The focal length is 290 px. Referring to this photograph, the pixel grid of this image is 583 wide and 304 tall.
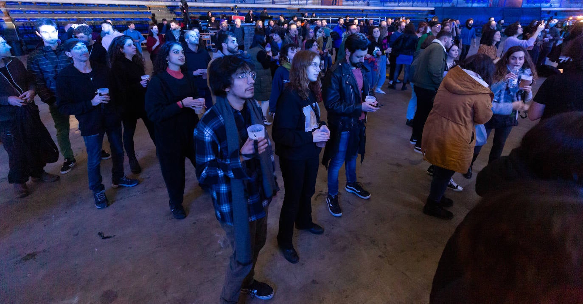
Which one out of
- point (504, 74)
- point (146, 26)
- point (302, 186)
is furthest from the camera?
point (146, 26)

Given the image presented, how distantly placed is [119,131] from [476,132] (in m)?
4.12

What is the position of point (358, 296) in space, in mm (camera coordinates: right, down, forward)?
(543, 1171, 2391)

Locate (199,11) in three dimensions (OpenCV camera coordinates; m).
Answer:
(-6.56, -9.96, 20.91)

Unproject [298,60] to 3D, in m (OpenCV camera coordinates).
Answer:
(0.06, -0.74, 2.37)

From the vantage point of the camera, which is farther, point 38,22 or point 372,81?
point 372,81

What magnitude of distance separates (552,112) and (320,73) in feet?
6.74

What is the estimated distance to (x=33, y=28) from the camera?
13.6 meters

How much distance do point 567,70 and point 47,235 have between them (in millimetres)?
5159

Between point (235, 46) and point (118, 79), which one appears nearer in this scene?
point (118, 79)

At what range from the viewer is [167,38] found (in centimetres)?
795

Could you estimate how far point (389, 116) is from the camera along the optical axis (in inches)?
253

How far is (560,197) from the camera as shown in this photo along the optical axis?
2.10 ft

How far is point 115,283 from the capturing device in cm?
250

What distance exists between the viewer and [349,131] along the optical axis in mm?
3068

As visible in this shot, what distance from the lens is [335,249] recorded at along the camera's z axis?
2.88 m

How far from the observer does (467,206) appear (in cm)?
351

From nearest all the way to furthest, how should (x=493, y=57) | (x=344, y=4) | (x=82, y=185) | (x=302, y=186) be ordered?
(x=302, y=186) < (x=82, y=185) < (x=493, y=57) < (x=344, y=4)

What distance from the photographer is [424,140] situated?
3055 millimetres

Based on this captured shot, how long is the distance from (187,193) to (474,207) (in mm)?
3568

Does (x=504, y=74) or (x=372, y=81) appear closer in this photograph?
(x=504, y=74)

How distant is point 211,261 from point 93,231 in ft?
4.70

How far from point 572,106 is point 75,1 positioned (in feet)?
74.7
